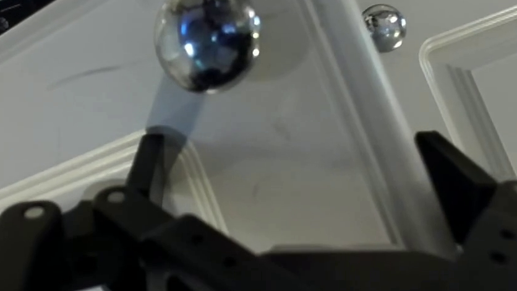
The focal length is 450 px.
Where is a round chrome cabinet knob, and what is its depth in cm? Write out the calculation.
Position in the image: (384, 20)
Edges: (377, 4), (397, 47)
Size in the image = sqrt((397 - 377)^2 + (47 - 4)^2) = 47 px
Real size ≈ 3.1 cm
Distance from the camera = focal length * real size / size in the image = 450 * 3.1 / 47 = 29.7 cm
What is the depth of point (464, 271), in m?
0.079
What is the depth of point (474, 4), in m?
0.298
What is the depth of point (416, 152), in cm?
13.0
